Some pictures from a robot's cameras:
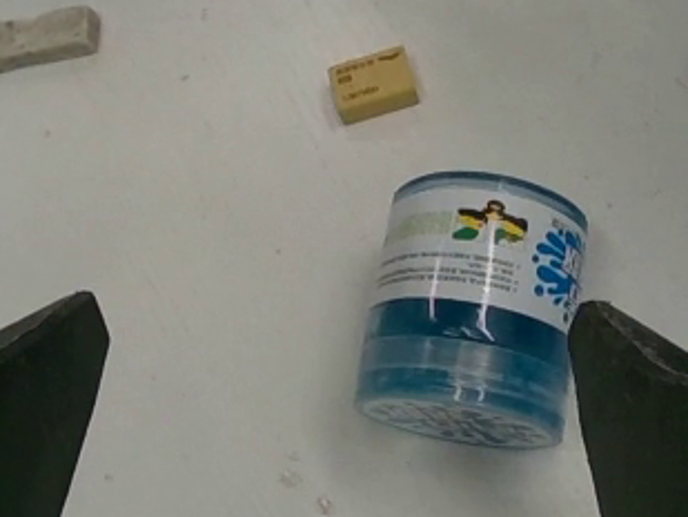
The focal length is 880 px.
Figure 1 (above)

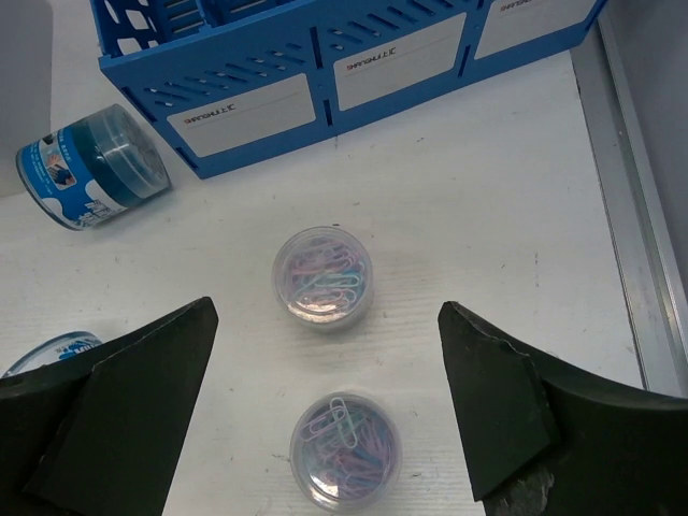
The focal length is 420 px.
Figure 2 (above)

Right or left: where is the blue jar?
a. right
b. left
b. left

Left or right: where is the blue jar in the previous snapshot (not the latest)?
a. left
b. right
b. right

